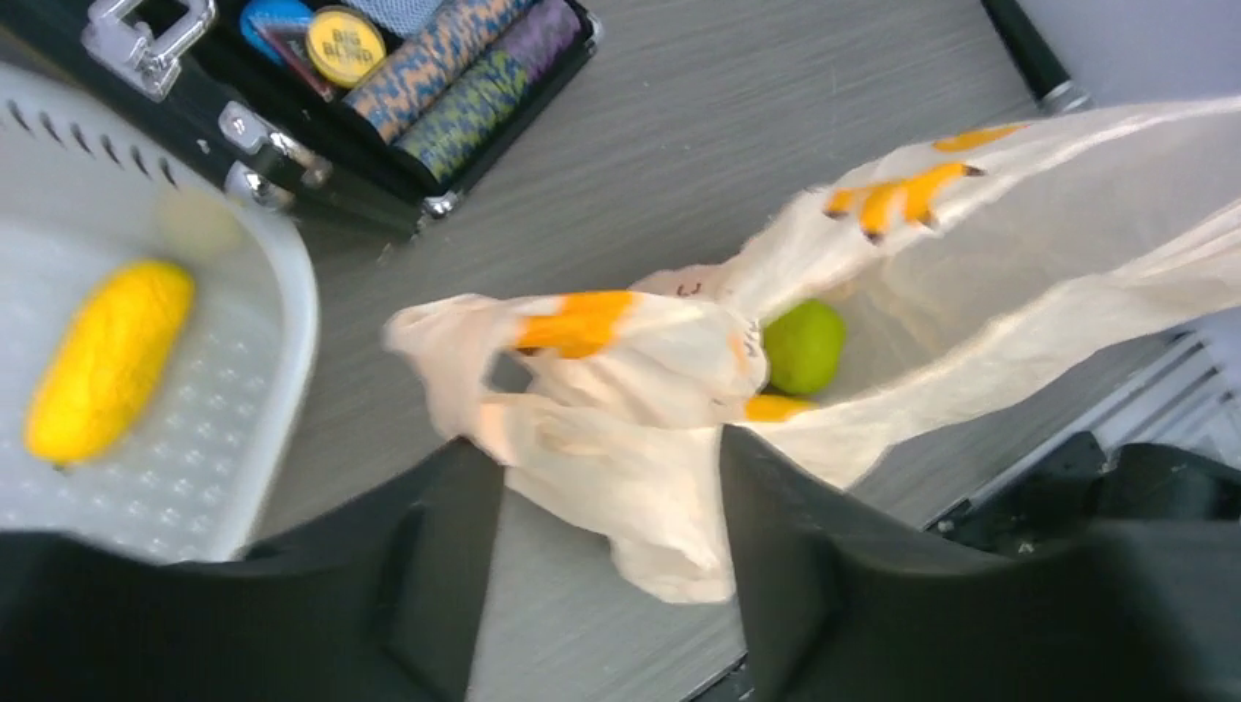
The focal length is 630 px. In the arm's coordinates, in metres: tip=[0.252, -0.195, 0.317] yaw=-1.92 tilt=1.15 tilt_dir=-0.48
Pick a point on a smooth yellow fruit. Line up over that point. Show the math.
Smooth yellow fruit: pixel (101, 379)
Going straight down, the gripper lands at: (490, 490)
Gap right in the picture ≈ -0.215 m
Gap up in the picture ≈ 0.053 m
Picture right, in the arm's axes = (cos(yaw), sin(yaw)) = (cos(-1.92), sin(-1.92)) = (-0.342, -0.940)
Picture up, in the arm's axes = (-sin(yaw), cos(yaw)) = (0.940, -0.342)
Move = gap right * picture right + gap up * picture up = -0.215 * (-0.342, -0.940) + 0.053 * (0.940, -0.342) = (0.123, 0.184) m
Goal = tip + move = (0.252, -0.195) + (0.123, 0.184) = (0.375, -0.011) m
Distance to move = sqrt(0.123^2 + 0.184^2) = 0.221 m
Lined up to begin with (within 0.02 m)? 0.221 >= 0.02, so no
